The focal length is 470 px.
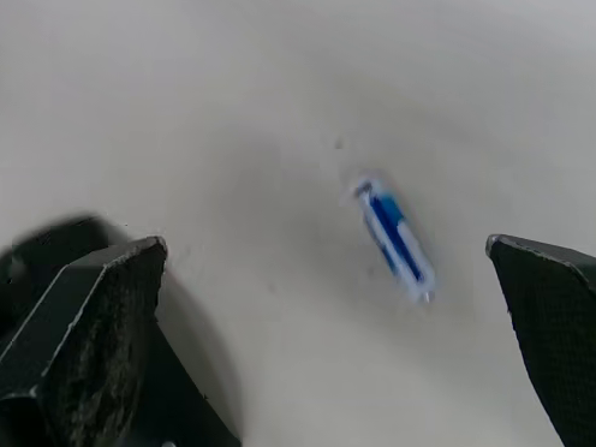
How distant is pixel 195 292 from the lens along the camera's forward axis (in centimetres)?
16.8

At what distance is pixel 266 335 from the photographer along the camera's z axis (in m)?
0.165

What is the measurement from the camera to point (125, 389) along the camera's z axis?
0.240ft

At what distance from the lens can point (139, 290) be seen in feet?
0.274

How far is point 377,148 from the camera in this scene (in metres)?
0.184

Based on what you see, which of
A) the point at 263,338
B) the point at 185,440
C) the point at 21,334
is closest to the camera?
the point at 21,334

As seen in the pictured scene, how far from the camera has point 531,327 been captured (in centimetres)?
8.5

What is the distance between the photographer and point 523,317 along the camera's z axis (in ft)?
0.289

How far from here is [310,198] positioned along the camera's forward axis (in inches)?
6.99

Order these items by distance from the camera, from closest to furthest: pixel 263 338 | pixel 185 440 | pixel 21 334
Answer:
1. pixel 21 334
2. pixel 185 440
3. pixel 263 338

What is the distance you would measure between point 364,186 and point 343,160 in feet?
0.044

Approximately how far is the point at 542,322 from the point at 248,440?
11.1cm

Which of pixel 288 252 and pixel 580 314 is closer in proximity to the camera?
pixel 580 314

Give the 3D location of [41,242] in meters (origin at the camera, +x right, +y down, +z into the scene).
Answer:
(-0.091, 0.007, 0.161)

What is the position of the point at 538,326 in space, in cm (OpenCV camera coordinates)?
(4.2, 1.8, 8.3)

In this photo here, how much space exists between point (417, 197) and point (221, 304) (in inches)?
3.27

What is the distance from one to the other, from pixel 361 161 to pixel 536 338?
109 millimetres

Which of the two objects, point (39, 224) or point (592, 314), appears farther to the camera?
point (39, 224)

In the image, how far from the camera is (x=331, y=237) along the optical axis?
173 mm

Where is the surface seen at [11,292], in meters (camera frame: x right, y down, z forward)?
(-0.096, 0.023, 0.151)

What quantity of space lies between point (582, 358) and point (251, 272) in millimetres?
116

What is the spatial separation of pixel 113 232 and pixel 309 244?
74mm

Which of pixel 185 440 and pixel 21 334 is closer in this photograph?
pixel 21 334
